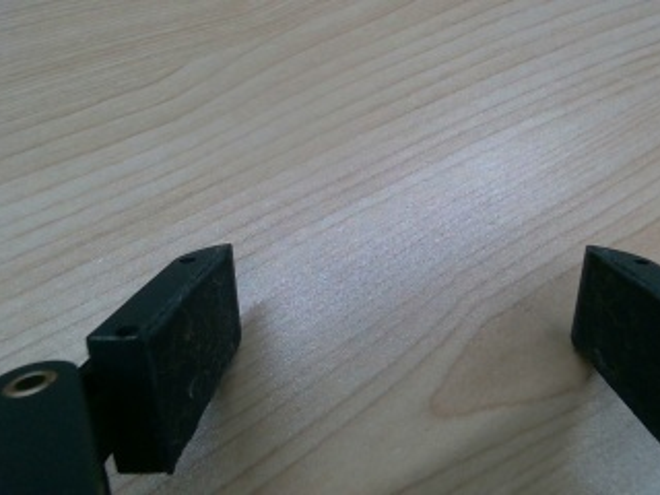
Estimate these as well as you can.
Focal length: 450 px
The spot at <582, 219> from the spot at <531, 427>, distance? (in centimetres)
About 5.7 centimeters

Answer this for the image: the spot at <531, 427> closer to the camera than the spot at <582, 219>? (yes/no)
Yes

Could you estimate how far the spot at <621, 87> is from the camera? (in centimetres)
About 13.6 centimeters

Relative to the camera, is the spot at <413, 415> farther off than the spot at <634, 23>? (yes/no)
No

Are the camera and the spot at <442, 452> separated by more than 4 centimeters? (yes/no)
Yes

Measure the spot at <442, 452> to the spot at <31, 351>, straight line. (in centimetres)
About 9.5 centimeters

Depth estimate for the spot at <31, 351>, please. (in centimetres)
About 10.8 centimeters

